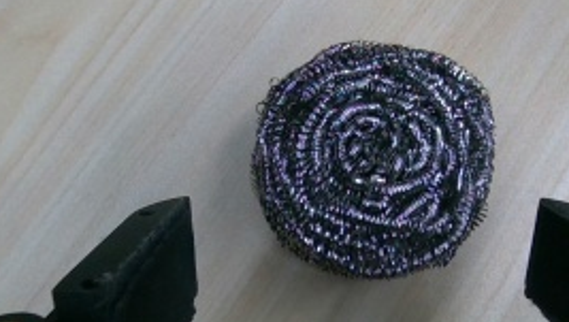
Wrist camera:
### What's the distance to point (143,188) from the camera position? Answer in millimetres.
about 140 mm

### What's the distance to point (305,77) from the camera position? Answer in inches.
about 4.3 in

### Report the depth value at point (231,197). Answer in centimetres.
about 13.8 cm

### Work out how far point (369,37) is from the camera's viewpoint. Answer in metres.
about 0.150 m

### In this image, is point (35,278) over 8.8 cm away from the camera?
yes

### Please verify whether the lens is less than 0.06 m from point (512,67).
no

